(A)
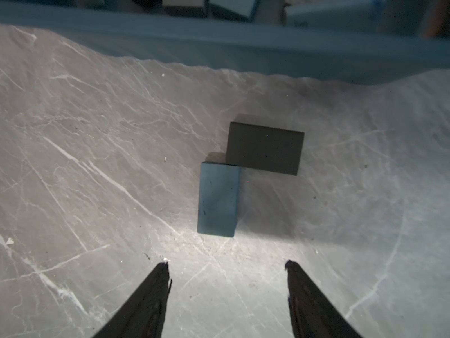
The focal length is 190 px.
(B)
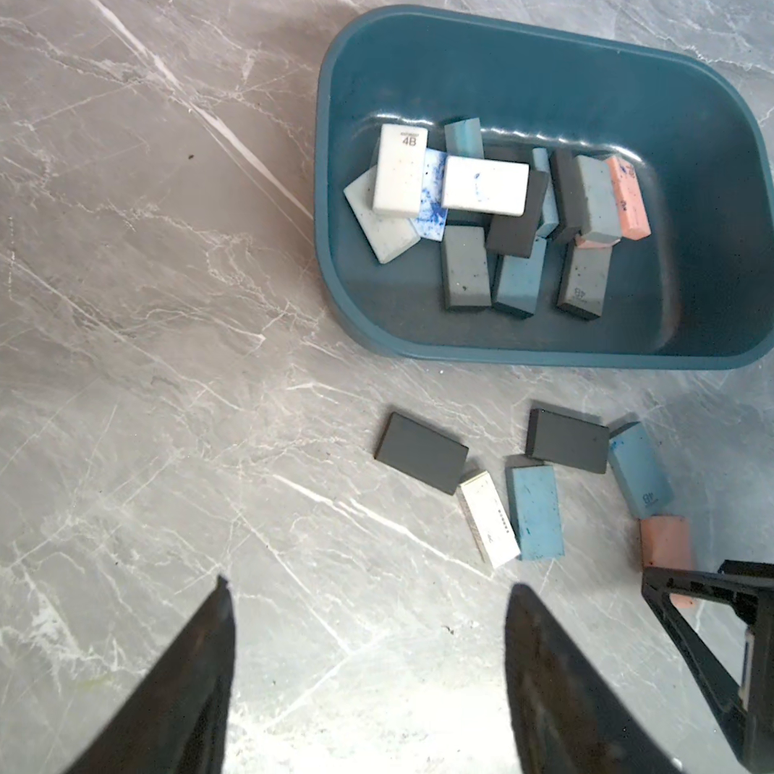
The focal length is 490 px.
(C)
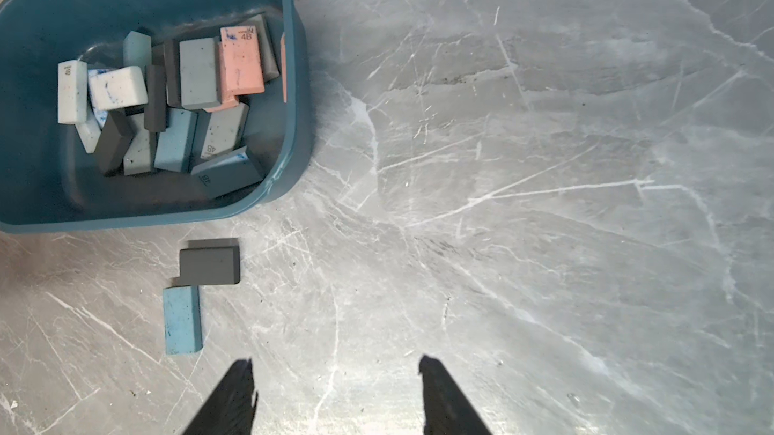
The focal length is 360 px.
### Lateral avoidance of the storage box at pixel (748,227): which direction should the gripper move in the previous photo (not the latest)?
left

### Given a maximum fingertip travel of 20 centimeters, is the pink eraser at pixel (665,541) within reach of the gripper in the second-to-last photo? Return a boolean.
false

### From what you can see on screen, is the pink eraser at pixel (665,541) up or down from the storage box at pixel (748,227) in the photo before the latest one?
down

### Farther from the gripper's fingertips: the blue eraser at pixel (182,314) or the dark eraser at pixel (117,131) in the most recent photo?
the dark eraser

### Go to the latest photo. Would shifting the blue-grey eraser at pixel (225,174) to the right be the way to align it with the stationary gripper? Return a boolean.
true

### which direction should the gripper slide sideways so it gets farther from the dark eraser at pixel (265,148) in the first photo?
left

